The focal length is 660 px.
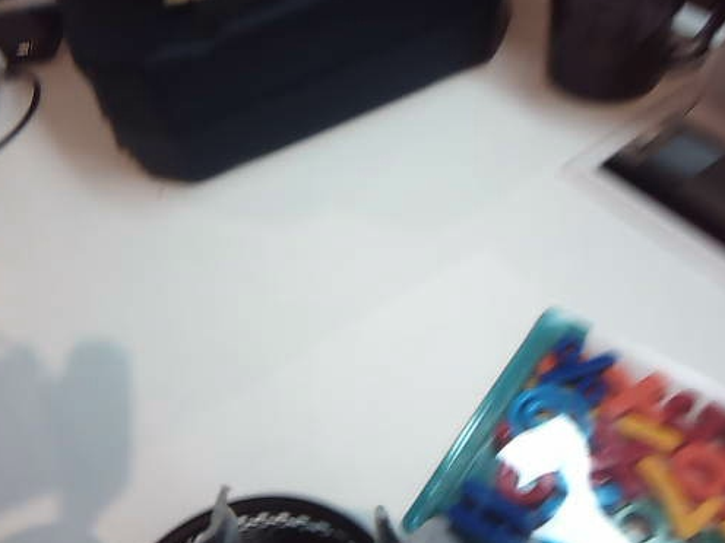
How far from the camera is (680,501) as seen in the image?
0.258 meters

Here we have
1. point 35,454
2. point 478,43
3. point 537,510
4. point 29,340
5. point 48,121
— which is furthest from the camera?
point 48,121

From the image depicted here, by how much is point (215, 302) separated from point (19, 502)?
0.130 meters

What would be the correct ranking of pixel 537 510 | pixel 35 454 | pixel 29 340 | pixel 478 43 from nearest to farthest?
pixel 537 510
pixel 35 454
pixel 29 340
pixel 478 43

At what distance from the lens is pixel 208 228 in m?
0.399

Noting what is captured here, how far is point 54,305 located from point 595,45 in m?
0.349

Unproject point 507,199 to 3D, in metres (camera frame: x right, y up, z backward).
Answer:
(0.084, 0.042, -0.382)

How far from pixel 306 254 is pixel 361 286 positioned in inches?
1.61

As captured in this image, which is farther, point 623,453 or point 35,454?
point 35,454

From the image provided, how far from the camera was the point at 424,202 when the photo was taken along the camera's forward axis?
389 mm

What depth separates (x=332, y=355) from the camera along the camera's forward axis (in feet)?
1.092

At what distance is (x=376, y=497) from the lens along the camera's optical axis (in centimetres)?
28.6

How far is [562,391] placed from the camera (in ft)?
0.960

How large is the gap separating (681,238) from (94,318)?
31.8cm

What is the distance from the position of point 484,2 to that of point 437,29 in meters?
0.035

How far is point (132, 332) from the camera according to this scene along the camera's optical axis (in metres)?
0.358

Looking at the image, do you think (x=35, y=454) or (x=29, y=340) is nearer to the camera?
(x=35, y=454)

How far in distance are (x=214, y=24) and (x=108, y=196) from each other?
0.441 feet

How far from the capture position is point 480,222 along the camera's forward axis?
37.4cm

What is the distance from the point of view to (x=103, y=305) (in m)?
0.372

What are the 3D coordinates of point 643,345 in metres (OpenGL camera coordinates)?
(0.133, -0.035, -0.315)

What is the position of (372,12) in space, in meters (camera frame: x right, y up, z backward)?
(0.006, 0.153, -0.393)

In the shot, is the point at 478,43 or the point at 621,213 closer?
the point at 621,213
